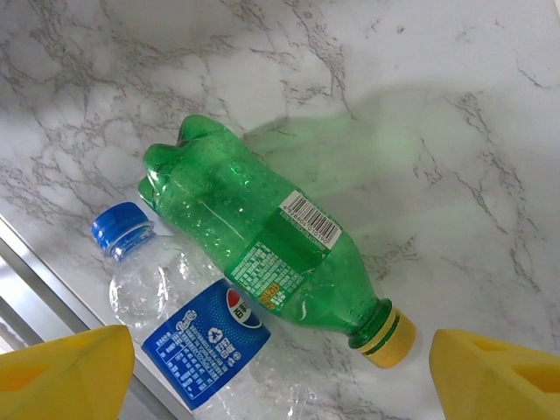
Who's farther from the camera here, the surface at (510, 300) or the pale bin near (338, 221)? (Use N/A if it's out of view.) N/A
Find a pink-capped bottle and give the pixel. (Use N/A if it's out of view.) N/A
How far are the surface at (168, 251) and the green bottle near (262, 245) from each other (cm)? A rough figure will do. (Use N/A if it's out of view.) 8
